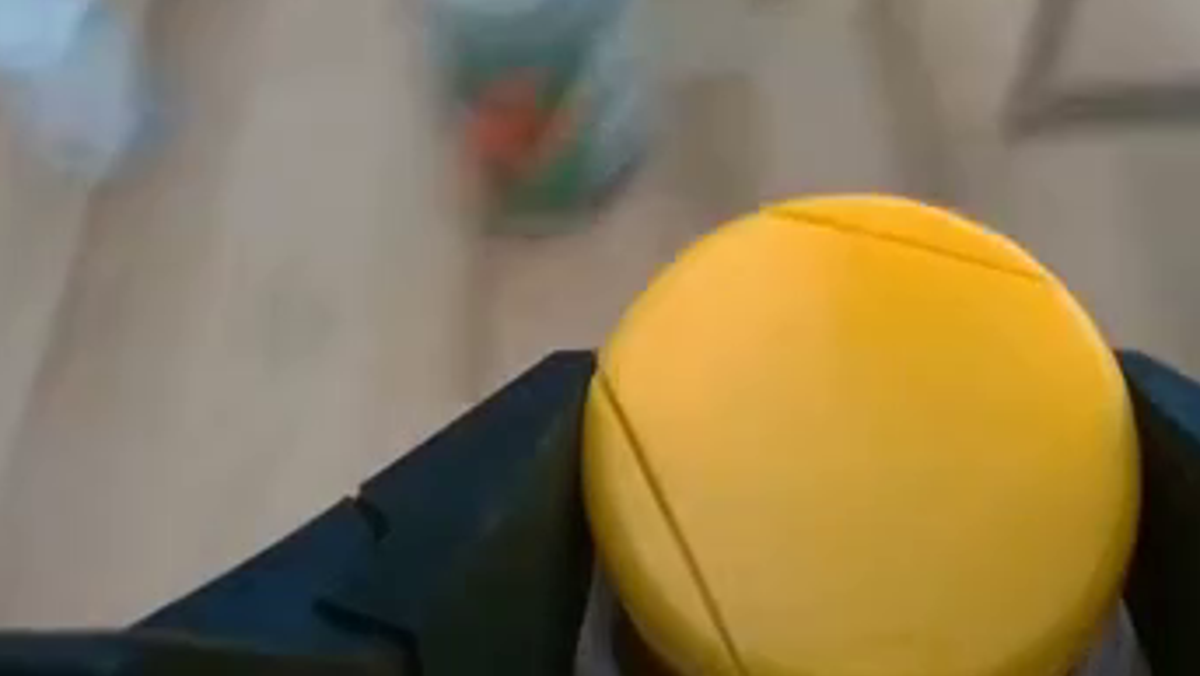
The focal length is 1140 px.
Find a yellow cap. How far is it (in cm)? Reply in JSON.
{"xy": [865, 457], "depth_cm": 8.7}
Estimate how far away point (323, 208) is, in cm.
39.3
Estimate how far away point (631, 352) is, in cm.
9.3
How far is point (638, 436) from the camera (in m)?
0.088
